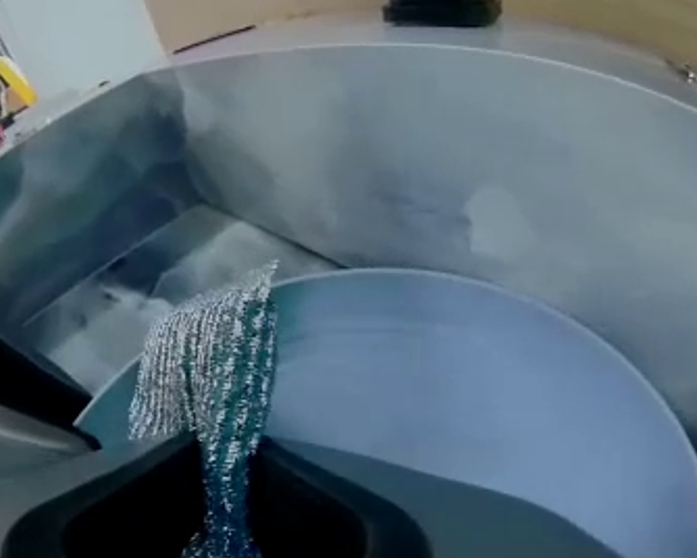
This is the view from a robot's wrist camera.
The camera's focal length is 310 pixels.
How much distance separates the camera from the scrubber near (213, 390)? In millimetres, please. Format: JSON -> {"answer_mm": 91}
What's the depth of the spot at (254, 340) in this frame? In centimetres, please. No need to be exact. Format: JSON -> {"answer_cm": 10}
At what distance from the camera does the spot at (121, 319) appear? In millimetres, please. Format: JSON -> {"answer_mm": 181}
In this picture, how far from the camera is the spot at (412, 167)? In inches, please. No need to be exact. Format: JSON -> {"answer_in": 5}
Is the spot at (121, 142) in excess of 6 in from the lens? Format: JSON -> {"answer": true}
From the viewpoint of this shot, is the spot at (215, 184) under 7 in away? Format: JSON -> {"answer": false}
